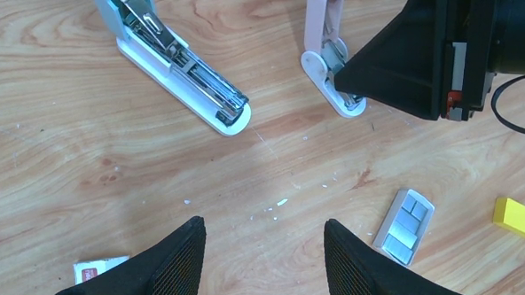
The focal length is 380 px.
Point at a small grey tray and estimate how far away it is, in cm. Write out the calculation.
Pixel: (405, 227)
Opposite edges: (385, 217), (424, 235)
Span in pixels = sqrt((424 - 385)^2 + (235 - 217)^2) = 43 px
Real span ≈ 3.6 cm
Depth = focal length * real span / span in pixels = 380 * 3.6 / 43 = 31.8 cm
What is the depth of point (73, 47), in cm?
25.2
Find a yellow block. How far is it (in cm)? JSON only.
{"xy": [518, 219], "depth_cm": 34.8}
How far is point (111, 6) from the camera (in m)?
0.214
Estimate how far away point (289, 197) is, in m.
0.289
